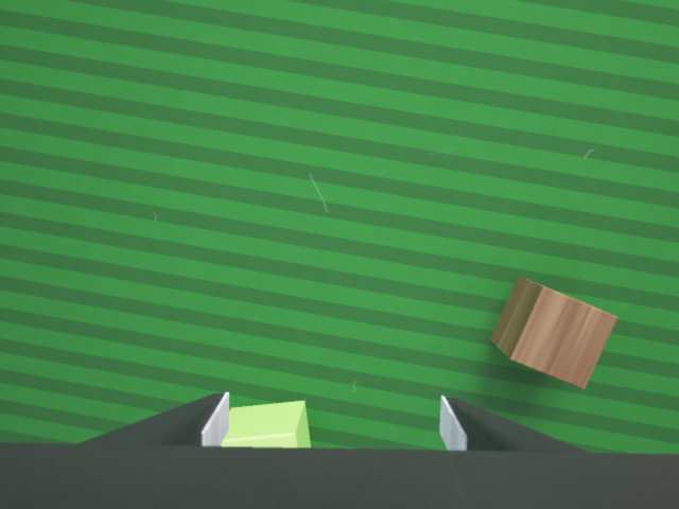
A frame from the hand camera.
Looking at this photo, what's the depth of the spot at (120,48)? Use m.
The spot at (120,48) sits about 0.288 meters away.
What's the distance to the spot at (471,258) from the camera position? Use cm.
Somewhere near 29.1 centimeters.
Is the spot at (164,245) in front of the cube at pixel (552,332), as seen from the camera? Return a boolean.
false
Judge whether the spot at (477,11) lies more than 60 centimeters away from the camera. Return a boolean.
false
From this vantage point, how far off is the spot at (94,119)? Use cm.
It's roughly 29.3 centimeters from the lens.
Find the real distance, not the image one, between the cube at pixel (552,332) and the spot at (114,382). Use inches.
They're about 10.1 inches apart.
